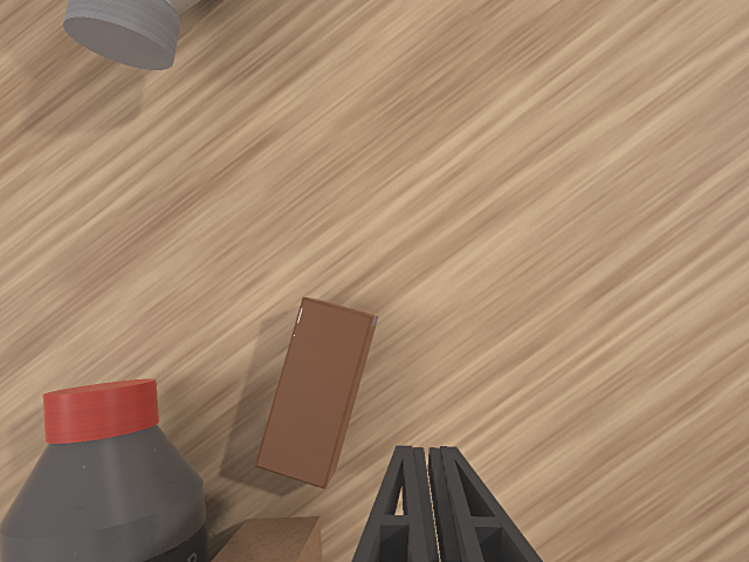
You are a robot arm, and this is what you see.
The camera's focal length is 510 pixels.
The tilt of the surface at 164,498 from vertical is 20 degrees.
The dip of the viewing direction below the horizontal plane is 83 degrees.
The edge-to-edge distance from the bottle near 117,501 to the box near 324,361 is 0.017 meters.
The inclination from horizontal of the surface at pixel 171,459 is 88 degrees.
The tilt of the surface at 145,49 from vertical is 0 degrees.
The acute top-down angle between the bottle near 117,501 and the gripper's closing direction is 83 degrees.
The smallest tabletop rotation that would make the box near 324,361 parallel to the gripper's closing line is 75 degrees.
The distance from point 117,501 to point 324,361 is 0.065 meters.
